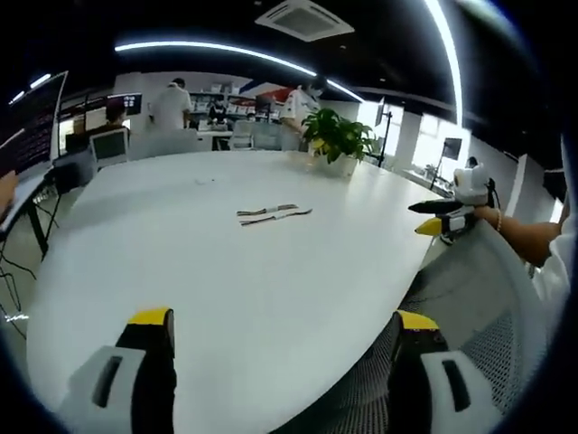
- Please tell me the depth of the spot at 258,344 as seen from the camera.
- 0.17 m
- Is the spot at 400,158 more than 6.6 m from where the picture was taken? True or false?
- false
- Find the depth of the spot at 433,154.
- 3.75 m
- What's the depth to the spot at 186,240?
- 0.29 m
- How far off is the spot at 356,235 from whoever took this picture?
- 0.40 m
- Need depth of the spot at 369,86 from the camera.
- 4.23 m
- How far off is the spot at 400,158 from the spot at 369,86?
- 2.41 m
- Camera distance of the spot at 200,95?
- 4.18 m
